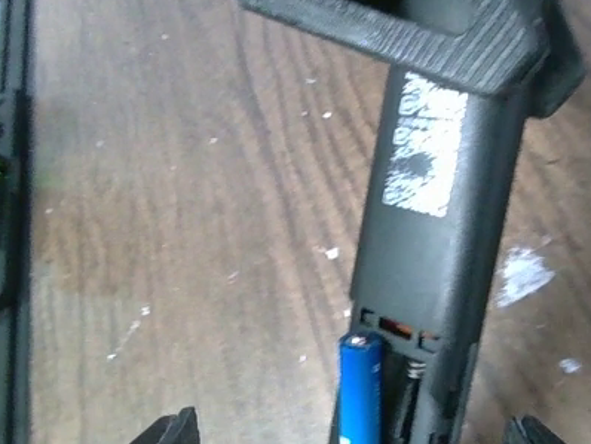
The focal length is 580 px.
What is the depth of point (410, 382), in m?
0.142
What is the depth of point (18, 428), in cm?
30.1
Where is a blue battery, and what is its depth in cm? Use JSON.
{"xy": [361, 352], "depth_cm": 13.9}
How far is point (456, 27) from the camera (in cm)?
12.5
